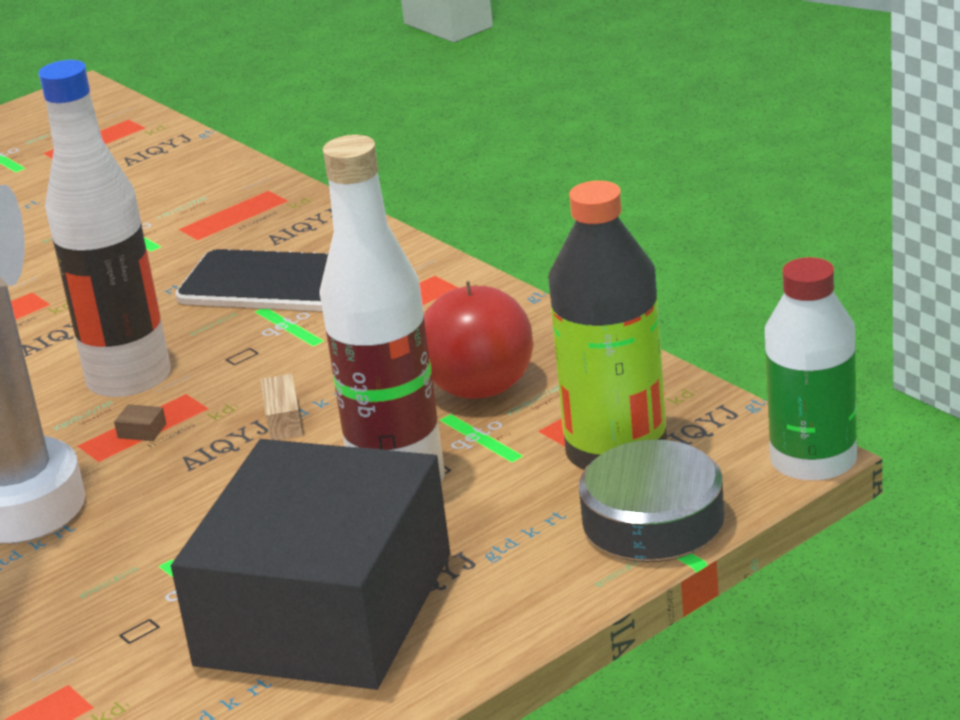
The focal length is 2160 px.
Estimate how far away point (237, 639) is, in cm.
119.6
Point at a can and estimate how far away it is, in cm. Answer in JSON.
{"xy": [652, 500], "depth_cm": 125.2}
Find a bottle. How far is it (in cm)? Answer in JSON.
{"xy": [811, 375], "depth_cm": 127.6}
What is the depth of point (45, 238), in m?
1.708
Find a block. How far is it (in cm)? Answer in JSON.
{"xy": [281, 407], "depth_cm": 141.1}
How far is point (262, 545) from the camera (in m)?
1.189
